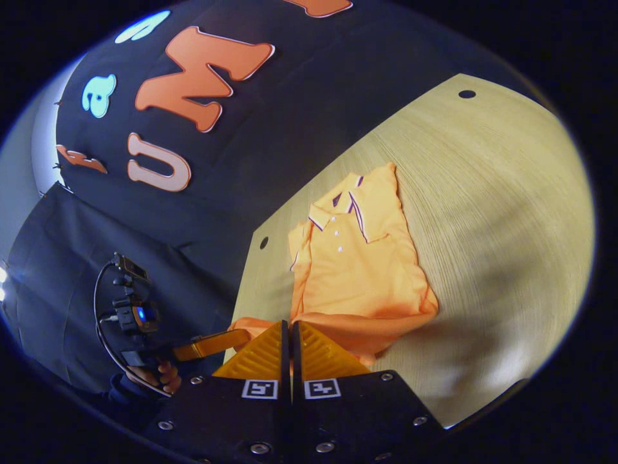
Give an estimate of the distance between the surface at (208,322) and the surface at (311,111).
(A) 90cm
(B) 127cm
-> (B) 127cm
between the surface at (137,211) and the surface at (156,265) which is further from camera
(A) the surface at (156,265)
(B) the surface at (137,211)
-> (A) the surface at (156,265)
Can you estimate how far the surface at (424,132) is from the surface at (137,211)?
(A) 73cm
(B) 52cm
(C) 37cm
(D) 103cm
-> (D) 103cm
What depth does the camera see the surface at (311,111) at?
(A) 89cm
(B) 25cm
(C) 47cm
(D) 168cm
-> (C) 47cm
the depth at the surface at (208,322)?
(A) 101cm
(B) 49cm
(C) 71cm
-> (A) 101cm
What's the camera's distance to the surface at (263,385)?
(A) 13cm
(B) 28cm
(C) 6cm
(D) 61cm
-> (C) 6cm
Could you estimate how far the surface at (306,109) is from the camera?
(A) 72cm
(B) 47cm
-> (B) 47cm
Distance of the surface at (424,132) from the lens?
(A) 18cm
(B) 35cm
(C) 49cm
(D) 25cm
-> (B) 35cm
